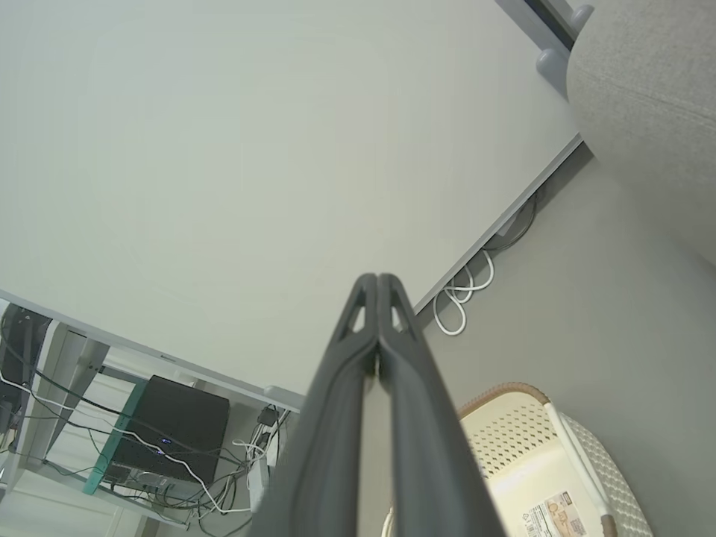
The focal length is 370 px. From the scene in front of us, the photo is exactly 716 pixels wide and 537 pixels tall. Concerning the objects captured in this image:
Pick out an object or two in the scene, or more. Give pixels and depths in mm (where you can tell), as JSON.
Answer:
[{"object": "white cable", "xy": [462, 294]}, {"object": "partition", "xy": [204, 150], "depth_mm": 631}]

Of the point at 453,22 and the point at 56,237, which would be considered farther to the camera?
the point at 56,237

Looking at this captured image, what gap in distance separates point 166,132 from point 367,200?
0.36m

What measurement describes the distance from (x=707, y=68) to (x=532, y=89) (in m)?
0.46

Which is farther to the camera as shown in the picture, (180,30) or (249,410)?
(249,410)

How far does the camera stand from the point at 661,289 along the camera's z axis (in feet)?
1.58

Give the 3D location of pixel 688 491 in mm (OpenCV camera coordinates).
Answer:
(365, 248, 362)

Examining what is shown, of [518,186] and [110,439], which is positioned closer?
[518,186]

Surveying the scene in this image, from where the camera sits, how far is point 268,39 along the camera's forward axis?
54.7 cm

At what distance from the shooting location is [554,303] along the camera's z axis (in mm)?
626

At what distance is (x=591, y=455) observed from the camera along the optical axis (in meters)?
0.37

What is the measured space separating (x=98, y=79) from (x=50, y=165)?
0.601 ft

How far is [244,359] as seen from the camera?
91.7 centimetres

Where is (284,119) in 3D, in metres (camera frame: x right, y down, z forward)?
(-0.123, -0.249, 0.611)

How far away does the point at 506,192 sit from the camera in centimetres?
70.8

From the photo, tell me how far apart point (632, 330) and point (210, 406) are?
2.10 meters

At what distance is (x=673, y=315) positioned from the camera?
1.492 ft

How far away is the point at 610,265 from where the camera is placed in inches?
22.37
